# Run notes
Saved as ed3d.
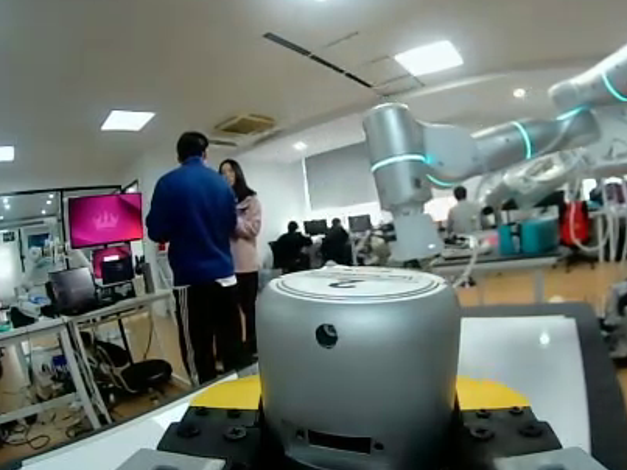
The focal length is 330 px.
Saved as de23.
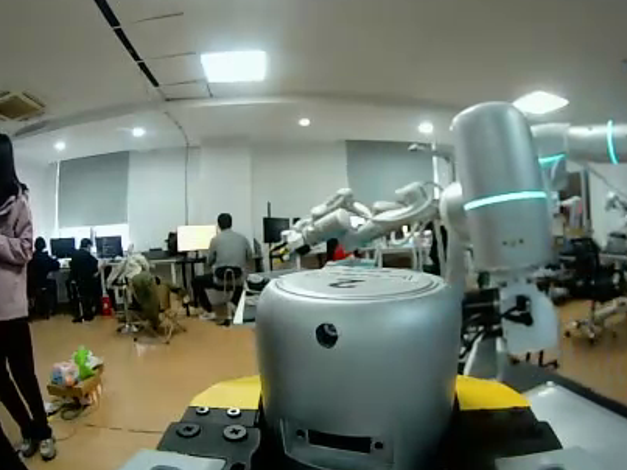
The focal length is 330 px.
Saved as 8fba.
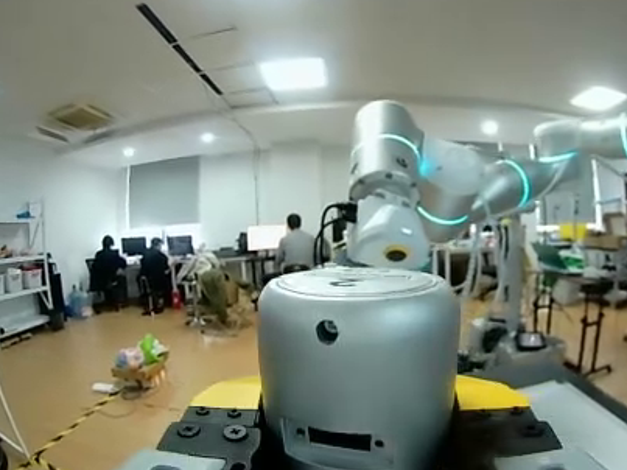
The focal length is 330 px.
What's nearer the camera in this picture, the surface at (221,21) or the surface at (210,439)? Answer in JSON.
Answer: {"estimate": "surface at (210,439)"}
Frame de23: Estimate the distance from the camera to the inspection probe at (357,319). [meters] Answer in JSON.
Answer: {"estimate_m": 0.06}
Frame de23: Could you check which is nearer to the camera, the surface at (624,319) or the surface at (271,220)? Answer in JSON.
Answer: {"estimate": "surface at (624,319)"}
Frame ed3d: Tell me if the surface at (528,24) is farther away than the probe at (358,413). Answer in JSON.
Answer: {"estimate": true}
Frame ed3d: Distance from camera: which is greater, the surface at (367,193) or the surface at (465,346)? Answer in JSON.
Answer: {"estimate": "surface at (367,193)"}
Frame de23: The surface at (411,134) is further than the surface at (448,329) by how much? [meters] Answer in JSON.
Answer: {"estimate_m": 4.71}
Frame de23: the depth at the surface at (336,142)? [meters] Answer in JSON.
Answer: {"estimate_m": 4.83}
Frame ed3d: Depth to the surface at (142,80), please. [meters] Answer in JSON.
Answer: {"estimate_m": 2.64}
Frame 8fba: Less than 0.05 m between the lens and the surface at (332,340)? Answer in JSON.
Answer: {"estimate": false}
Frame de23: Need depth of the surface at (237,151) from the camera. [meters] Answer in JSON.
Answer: {"estimate_m": 4.65}
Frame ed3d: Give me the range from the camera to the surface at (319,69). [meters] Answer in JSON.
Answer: {"estimate_m": 3.15}
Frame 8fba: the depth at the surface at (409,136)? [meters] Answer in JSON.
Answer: {"estimate_m": 0.44}
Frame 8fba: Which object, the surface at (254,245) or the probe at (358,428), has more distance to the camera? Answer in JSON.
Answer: {"estimate": "surface at (254,245)"}
